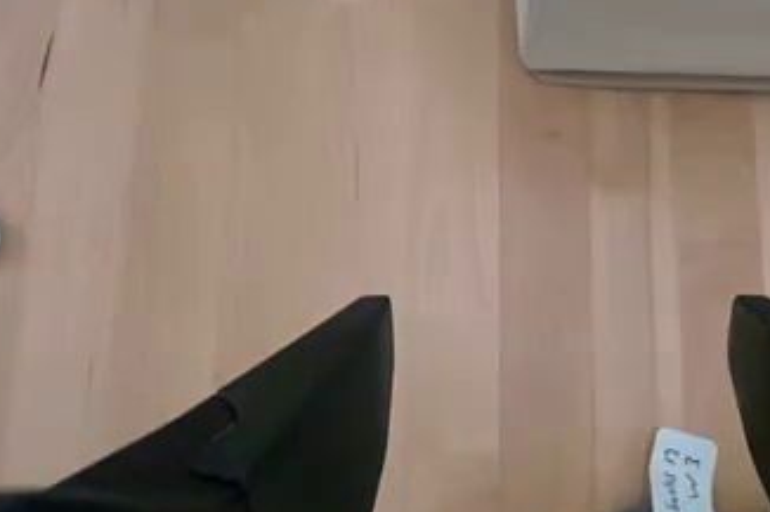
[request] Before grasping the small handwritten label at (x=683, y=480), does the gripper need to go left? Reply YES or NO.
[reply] NO.
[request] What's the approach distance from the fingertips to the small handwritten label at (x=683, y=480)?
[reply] ~0.217 meters.
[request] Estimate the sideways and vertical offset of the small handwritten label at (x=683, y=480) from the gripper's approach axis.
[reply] 0.087 meters right, then 0.208 meters down.
